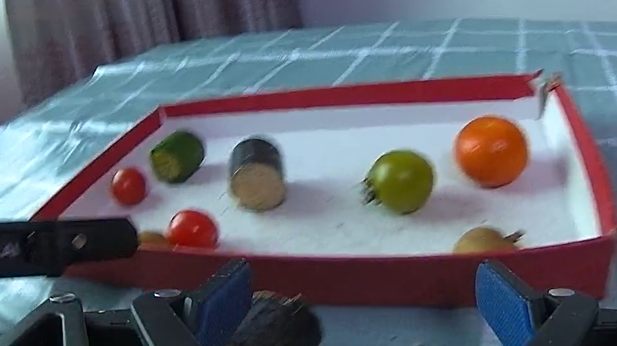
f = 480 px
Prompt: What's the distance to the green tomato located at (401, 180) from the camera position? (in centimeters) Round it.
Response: 25 cm

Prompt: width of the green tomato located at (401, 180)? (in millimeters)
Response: 35 mm

